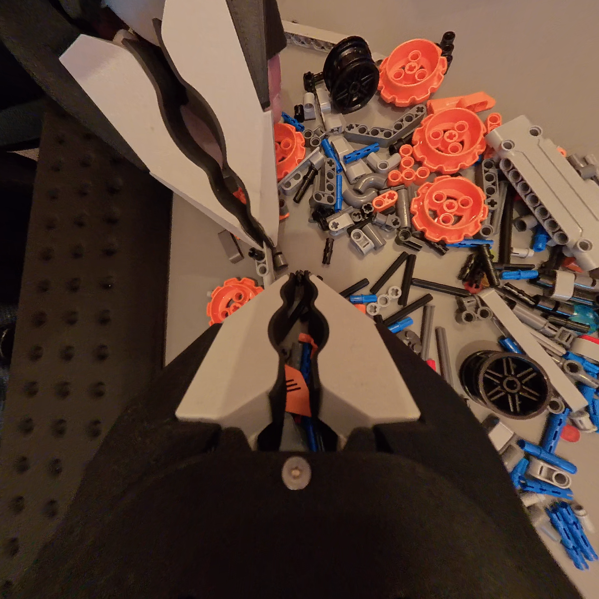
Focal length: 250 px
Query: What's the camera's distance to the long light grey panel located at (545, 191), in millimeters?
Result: 131 millimeters
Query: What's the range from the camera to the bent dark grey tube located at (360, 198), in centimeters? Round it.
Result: 15 centimeters
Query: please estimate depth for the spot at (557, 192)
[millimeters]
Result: 130 millimeters
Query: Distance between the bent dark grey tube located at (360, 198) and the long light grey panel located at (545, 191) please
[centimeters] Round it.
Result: 9 centimeters
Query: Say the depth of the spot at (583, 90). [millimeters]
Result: 150 millimeters
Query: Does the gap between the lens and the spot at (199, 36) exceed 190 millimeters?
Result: no
